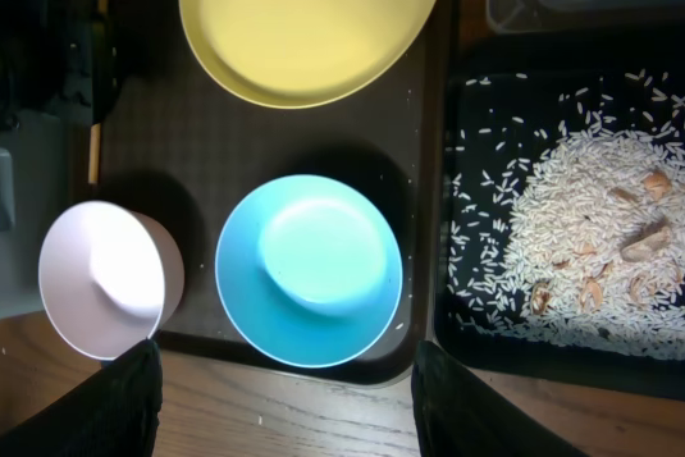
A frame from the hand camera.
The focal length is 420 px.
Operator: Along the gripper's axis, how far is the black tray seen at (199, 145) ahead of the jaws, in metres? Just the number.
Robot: 0.253
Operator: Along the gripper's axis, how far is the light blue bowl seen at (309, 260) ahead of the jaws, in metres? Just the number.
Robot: 0.190
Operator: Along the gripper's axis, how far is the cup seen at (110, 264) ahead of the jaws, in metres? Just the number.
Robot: 0.241
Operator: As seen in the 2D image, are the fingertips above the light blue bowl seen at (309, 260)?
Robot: nope
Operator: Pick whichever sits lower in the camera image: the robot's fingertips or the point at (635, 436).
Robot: the point at (635, 436)
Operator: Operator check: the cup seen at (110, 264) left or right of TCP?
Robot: left
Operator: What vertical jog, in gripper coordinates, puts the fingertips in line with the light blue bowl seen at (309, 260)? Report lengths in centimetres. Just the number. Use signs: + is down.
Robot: 7.6
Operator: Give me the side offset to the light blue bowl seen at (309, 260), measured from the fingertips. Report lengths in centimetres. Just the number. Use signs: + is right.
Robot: 1.8
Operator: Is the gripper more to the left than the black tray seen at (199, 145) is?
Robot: nope
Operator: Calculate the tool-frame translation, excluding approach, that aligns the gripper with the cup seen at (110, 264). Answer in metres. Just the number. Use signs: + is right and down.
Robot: -0.150, 0.110
